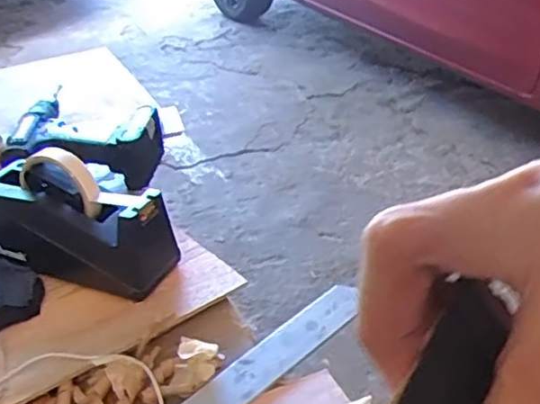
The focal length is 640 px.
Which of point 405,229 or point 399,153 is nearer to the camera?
point 405,229

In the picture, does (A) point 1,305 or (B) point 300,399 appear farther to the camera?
(A) point 1,305

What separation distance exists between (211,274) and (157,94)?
2.180 m

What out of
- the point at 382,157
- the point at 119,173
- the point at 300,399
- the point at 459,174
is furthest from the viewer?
the point at 382,157

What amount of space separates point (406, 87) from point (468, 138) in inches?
20.67

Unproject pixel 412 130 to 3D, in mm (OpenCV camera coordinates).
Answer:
(534, -272, 2408)

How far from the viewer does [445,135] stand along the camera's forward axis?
230.8cm

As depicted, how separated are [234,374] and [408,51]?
8.292 feet

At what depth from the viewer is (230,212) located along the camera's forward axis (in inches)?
79.42

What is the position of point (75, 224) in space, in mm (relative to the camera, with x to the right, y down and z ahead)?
(-190, 22, 610)

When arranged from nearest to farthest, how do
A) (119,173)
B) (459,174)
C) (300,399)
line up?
(300,399) < (119,173) < (459,174)

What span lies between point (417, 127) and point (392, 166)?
317 millimetres

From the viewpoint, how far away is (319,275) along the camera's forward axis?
1.714 meters

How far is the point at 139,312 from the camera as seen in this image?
0.603 metres

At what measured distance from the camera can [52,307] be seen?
611 millimetres

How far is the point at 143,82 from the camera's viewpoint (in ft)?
9.123

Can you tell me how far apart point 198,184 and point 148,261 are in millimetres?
1588

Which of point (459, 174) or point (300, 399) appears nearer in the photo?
point (300, 399)

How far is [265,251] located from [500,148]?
83.3cm

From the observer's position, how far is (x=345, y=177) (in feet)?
7.023

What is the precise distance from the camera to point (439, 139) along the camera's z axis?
2316 mm

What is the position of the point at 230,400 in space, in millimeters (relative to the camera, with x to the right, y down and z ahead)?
(-33, 164, 531)

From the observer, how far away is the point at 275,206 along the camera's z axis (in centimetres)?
202.9
